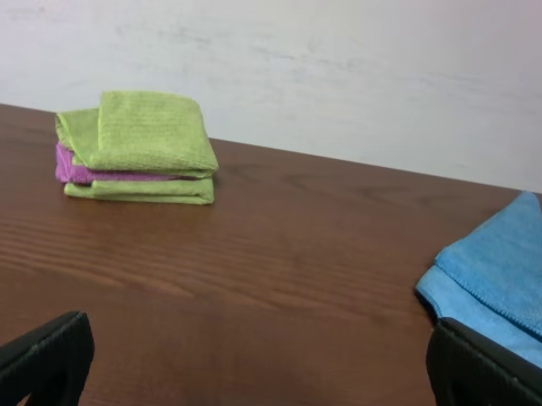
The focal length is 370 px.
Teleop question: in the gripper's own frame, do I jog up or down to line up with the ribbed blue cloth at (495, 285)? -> Down.
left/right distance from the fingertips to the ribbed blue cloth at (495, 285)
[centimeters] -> Right 24.6 cm.
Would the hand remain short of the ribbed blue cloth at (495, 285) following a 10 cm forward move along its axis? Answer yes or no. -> Yes.
